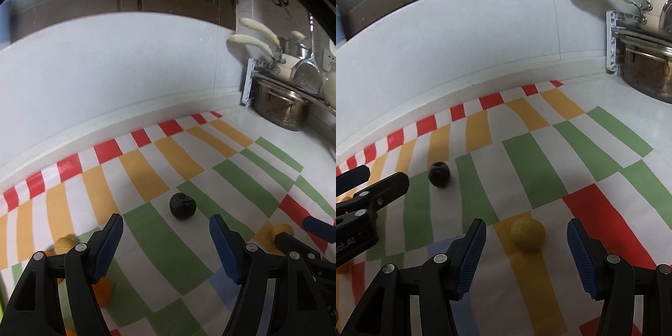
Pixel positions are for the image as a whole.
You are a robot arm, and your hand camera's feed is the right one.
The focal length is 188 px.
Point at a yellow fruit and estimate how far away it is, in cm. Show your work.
Pixel: (527, 235)
Opposite edges: (512, 223), (543, 244)
Size in pixels = √((543 - 512)² + (244 - 223)²) = 37 px
Physical size ≈ 2.8 cm
Distance from the camera = focal length · physical size / size in pixels = 188 · 2.8 / 37 = 14.2 cm
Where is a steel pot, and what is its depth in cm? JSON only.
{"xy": [662, 77], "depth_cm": 25.2}
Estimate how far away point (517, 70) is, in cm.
33.7
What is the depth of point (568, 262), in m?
0.13
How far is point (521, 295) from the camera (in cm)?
11.8
